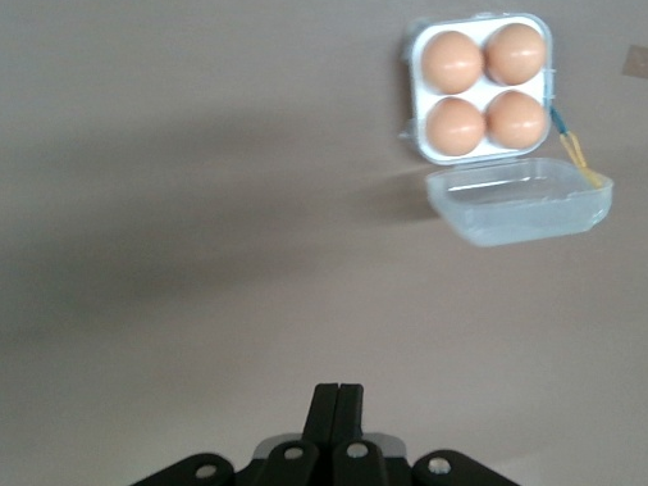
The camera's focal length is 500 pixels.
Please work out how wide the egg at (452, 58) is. Somewhere near 1.6 inches.
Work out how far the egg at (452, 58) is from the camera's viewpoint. Somewhere near 13.0 inches.
